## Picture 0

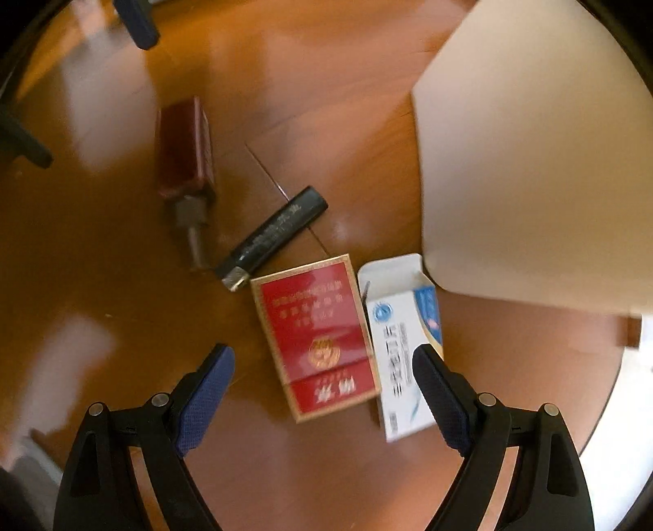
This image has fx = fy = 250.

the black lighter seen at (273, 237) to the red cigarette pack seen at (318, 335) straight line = 6.8 cm
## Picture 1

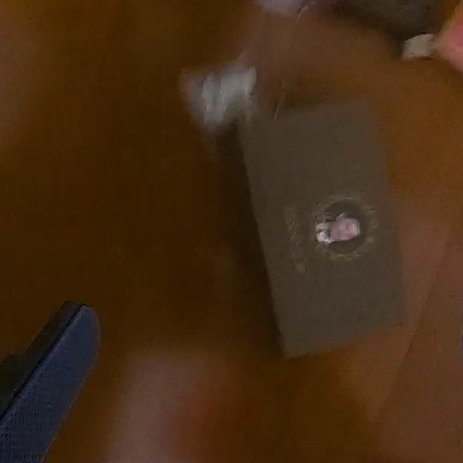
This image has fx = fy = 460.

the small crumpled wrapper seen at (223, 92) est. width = 4.4 cm
